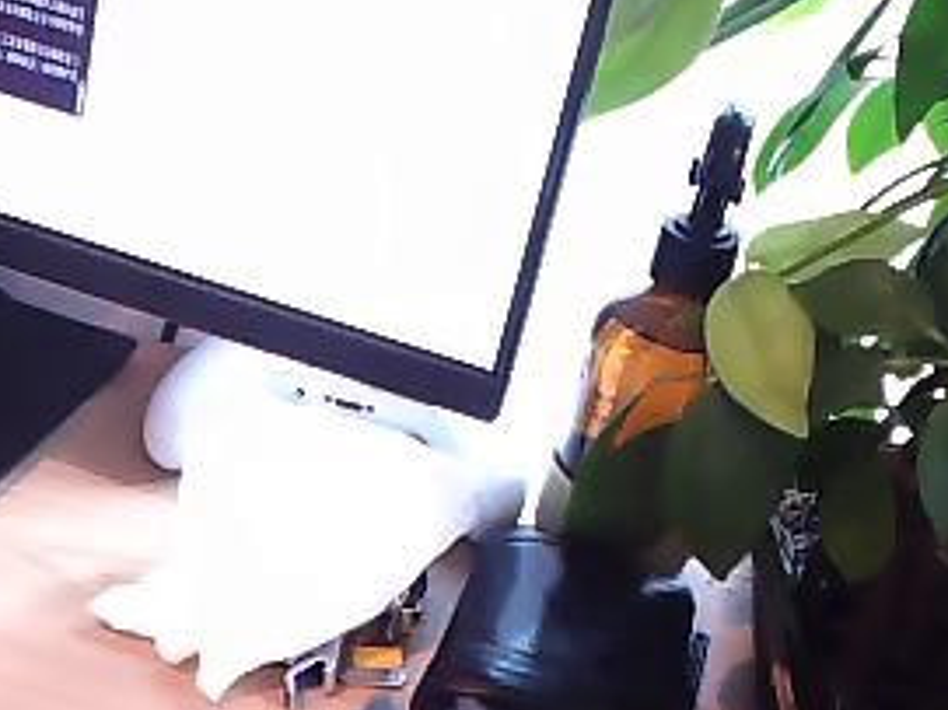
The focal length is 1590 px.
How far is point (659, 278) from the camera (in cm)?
58.1
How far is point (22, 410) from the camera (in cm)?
65.5
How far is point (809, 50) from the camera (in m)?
0.550
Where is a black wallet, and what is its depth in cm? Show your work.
Location: (578, 652)
Edges: (453, 619), (693, 707)
Span in the image = √((693 − 453)² + (707 − 619)²) = 256 px
True span ≈ 8.7 cm
Depth = focal length × true span / span in the image = 1590 × 8.7 / 256 = 54.0 cm
